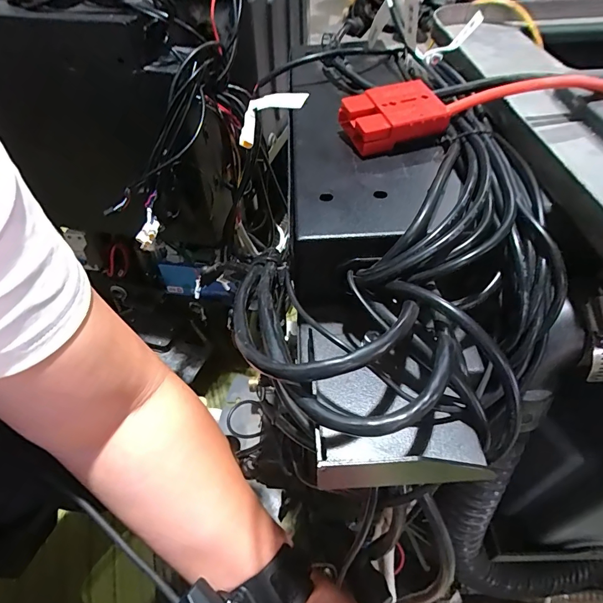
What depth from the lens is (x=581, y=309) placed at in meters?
0.16

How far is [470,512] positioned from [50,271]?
0.878 feet

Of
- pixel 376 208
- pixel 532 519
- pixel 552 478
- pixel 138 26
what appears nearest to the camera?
pixel 376 208

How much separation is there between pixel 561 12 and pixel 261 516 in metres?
0.50

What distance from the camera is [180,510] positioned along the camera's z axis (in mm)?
253

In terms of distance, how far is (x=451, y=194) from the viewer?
0.582ft

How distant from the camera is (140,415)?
0.25 meters

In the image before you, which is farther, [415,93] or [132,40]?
[132,40]

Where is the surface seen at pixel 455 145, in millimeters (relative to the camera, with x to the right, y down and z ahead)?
(73, -75, 189)

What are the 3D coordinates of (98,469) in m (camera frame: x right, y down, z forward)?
(-0.128, 0.105, 0.248)

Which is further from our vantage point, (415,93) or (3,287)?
(415,93)

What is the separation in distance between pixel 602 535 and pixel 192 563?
0.26 metres

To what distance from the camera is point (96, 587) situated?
1.864 ft

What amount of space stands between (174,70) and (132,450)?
39.2 centimetres

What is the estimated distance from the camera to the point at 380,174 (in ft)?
0.61

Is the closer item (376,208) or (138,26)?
(376,208)

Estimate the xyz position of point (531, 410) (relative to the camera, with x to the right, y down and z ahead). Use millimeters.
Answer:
(105, 50, 181)

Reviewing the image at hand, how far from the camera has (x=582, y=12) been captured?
367mm

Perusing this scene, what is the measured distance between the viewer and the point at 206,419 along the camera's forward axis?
0.28 meters

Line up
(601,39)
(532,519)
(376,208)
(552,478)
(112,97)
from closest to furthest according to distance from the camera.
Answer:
(376,208) → (552,478) → (532,519) → (601,39) → (112,97)

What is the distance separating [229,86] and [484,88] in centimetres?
36.6

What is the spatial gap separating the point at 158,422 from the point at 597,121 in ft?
1.01

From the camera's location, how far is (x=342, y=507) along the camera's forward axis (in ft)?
0.98
